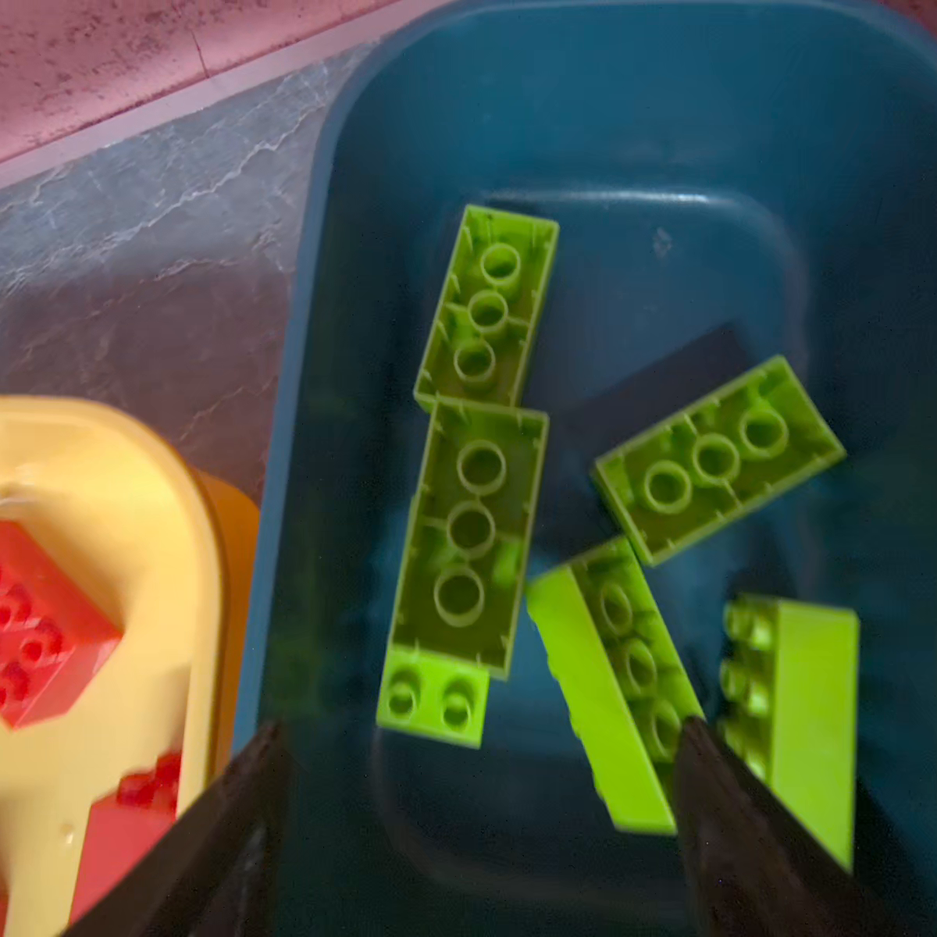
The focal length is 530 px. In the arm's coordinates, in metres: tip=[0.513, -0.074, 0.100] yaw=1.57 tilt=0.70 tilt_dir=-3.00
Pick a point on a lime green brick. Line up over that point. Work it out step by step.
Lime green brick: at (481, 340)
Spot straight below the gripper: (493, 690)
Error right in the picture: about -0.001 m
Error up in the picture: about 0.100 m
Picture right, in the arm's axes = (cos(yaw), sin(yaw)) = (cos(1.57), sin(1.57)) = (0.001, 1.000)
Picture up, in the arm's axes = (-sin(yaw), cos(yaw)) = (-1.000, 0.001)
Move = error right * picture right + error up * picture up = -0.001 * (0.001, 1.000) + 0.100 * (-1.000, 0.001) = (-0.100, -0.001) m
Target = tip + move = (0.513, -0.074) + (-0.100, -0.001) = (0.413, -0.075) m
Length of the move = sqrt((-0.100)^2 + (-0.001)^2) = 0.100 m
Lined up before the move (within 0.02 m)? 0.100 >= 0.02, so no
